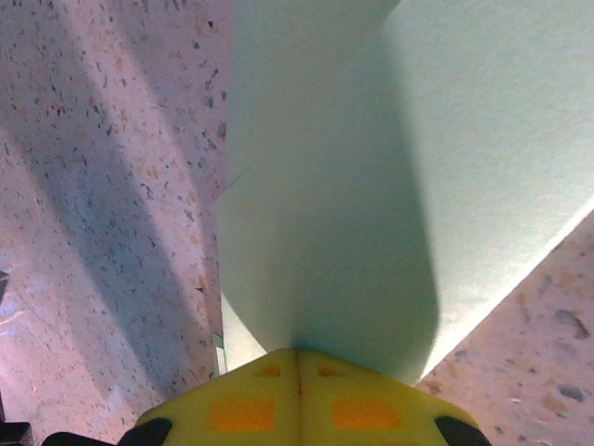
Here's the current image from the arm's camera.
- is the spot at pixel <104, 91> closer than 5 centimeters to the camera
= no
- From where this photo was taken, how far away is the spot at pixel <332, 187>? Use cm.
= 7.3
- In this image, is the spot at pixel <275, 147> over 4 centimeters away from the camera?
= yes
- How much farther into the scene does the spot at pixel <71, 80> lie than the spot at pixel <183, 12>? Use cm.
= 3.9
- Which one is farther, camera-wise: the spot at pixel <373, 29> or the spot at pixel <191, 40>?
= spot at pixel <191, 40>
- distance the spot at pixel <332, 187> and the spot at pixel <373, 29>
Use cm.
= 2.5
